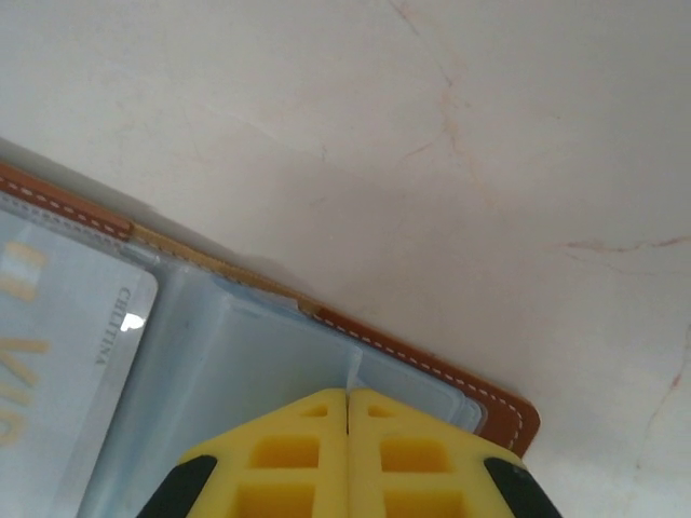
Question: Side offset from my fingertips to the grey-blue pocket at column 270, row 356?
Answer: Left: 1.7 centimetres.

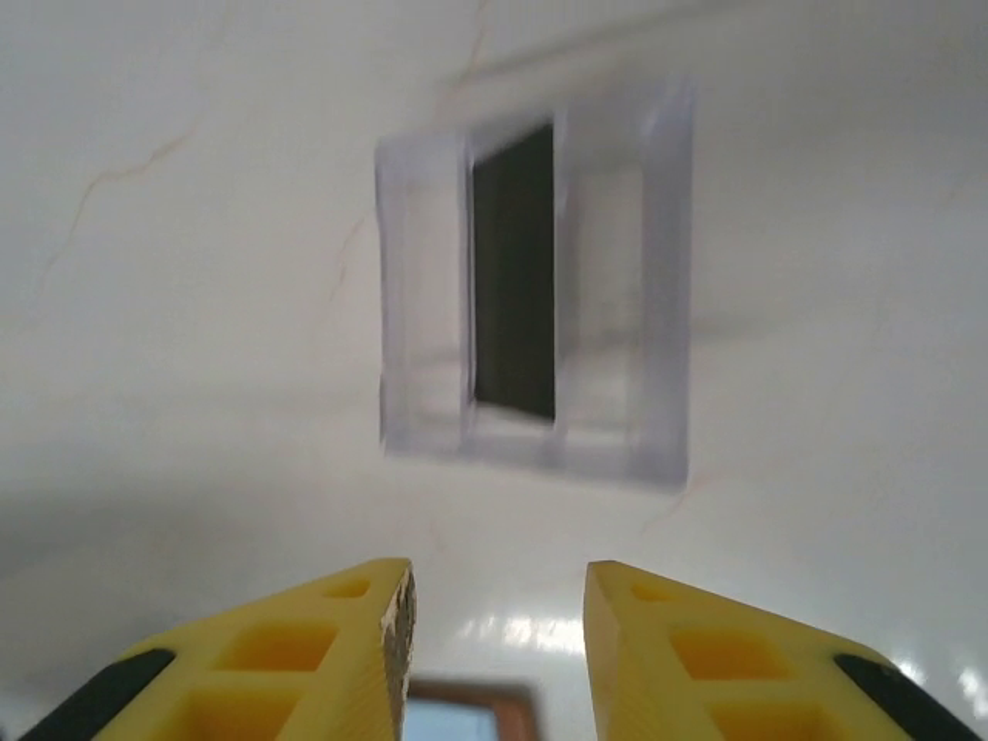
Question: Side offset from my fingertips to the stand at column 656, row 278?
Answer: Right: 5.5 centimetres.

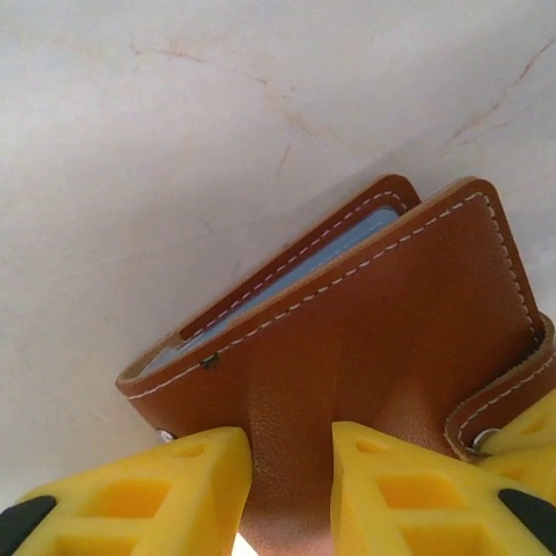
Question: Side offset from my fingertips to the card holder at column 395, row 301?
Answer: Right: 2.3 centimetres.

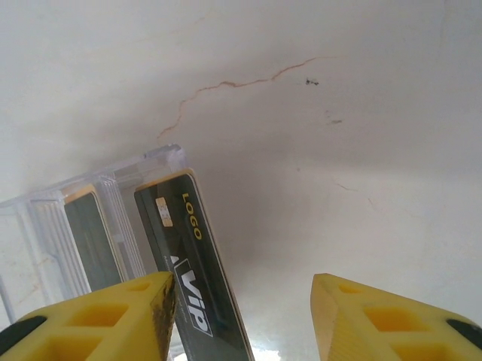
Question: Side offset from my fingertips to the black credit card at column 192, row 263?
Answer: Left: 1.9 centimetres.

